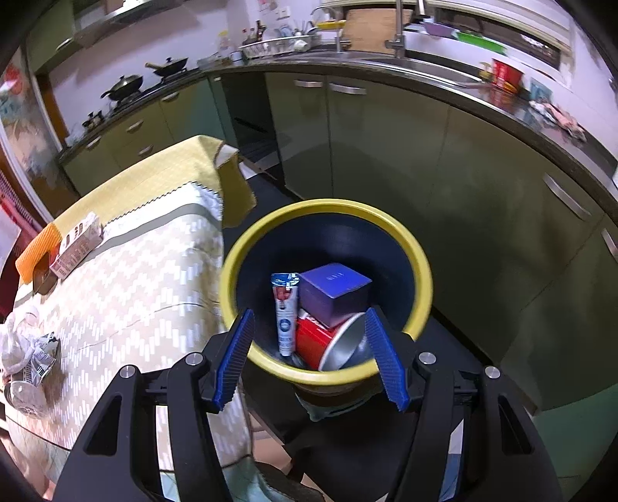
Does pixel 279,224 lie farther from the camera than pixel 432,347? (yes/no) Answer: No.
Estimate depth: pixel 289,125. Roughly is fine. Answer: It's 92 cm away.
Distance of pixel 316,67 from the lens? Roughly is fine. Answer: It's 58 cm away.
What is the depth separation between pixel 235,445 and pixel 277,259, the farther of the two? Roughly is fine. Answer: The gap is 20 cm.
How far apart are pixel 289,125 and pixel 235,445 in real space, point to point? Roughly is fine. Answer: The distance is about 106 cm.
